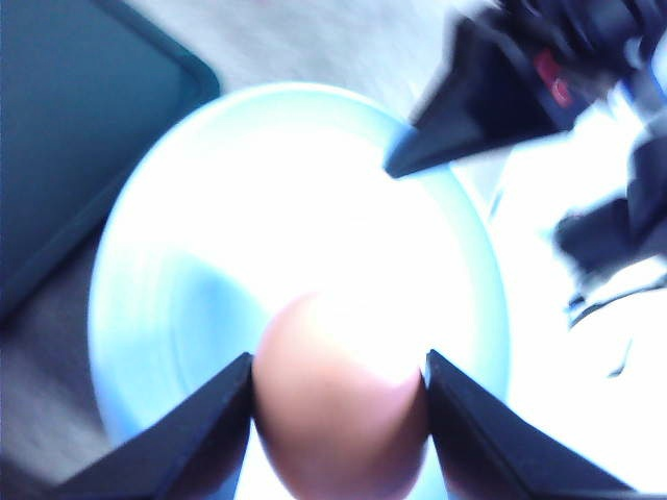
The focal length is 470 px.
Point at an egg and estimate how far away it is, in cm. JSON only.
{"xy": [341, 416], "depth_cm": 9.9}
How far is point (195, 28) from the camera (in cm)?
33.9
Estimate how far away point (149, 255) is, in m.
0.18
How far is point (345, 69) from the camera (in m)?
0.38
